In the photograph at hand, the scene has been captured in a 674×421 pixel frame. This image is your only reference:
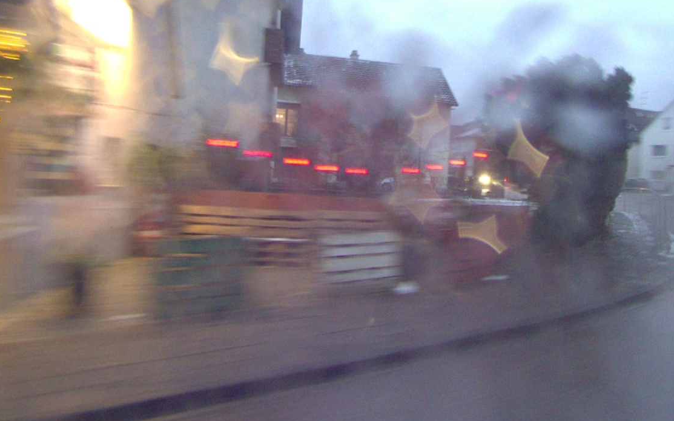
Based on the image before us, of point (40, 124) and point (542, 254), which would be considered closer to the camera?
point (40, 124)

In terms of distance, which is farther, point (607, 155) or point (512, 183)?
point (512, 183)

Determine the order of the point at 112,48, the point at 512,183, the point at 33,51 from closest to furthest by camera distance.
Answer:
the point at 33,51, the point at 112,48, the point at 512,183

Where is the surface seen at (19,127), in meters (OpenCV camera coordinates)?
(-3.30, -0.83, 6.20)

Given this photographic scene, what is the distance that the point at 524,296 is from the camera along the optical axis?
8168 mm

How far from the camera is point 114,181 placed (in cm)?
941

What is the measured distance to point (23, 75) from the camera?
5.69 m

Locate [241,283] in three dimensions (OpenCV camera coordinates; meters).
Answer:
(-1.11, 0.82, 7.01)

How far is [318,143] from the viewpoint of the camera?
15.7m

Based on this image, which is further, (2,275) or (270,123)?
(270,123)

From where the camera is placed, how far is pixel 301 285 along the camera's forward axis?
27.0 feet

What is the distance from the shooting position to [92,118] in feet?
26.9

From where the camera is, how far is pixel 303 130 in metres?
15.2

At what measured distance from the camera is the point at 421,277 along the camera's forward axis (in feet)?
29.8

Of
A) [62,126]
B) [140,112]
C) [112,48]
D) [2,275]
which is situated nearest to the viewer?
[2,275]

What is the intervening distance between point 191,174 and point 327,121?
5759mm

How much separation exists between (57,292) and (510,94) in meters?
8.47

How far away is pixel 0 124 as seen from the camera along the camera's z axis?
242 inches

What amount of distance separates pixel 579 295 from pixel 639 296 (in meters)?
1.06

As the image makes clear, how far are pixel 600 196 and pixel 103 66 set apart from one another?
31.2 ft

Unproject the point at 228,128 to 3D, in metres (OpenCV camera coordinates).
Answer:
(-3.25, -2.37, 17.89)

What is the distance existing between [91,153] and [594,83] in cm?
902

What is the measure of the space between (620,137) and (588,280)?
366cm
